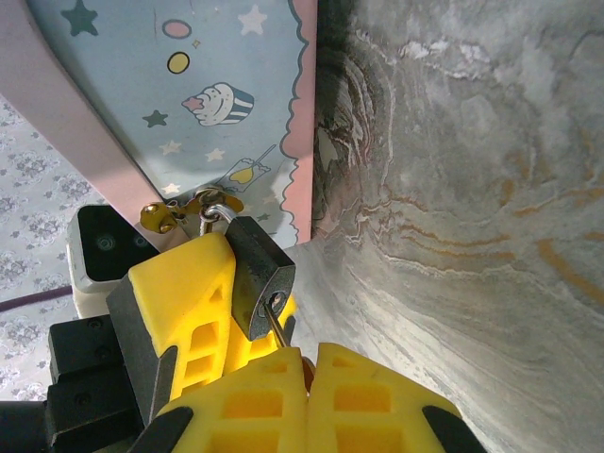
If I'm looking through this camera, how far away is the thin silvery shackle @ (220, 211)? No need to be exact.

13 cm

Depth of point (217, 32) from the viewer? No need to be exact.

9 cm

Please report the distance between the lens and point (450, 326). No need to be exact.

9 cm

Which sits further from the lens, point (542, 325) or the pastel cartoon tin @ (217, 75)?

the pastel cartoon tin @ (217, 75)

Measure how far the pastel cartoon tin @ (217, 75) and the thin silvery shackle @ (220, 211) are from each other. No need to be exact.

5 cm

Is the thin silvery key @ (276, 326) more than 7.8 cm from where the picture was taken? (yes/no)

yes

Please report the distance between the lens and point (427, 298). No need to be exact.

10 cm

